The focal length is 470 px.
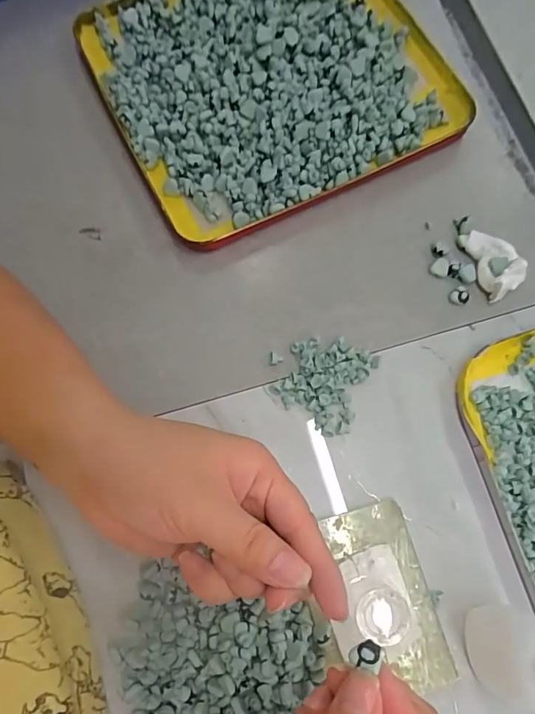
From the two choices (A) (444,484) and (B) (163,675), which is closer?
(B) (163,675)

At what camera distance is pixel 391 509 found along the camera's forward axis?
27.0 cm

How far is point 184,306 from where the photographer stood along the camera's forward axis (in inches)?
13.11

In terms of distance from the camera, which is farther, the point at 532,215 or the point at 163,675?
the point at 532,215

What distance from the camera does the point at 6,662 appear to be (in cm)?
19.6

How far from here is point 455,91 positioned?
38.0 cm

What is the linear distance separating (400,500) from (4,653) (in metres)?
0.223

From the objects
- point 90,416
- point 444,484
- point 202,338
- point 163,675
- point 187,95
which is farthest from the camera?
point 187,95

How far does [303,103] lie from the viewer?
37.1 centimetres

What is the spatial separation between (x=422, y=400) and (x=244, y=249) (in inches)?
6.49

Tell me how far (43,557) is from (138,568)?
0.053 meters

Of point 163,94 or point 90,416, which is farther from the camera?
point 163,94

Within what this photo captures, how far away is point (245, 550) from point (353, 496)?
0.112m

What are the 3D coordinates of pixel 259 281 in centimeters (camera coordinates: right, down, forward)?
(-0.5, -4.9, 33.9)

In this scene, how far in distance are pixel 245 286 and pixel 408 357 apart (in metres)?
0.122

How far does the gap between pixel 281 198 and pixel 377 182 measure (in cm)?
7.9

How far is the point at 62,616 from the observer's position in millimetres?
237

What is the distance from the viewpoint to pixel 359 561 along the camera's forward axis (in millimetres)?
256

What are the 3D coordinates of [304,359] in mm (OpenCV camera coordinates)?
(25, 4, 303)

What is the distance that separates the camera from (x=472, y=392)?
0.953 feet

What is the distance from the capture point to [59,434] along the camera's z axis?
20.1 cm

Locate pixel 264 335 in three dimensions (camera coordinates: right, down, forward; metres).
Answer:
(-0.001, -0.012, 0.321)

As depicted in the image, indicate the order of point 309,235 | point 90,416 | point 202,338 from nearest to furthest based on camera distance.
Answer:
point 90,416 → point 202,338 → point 309,235
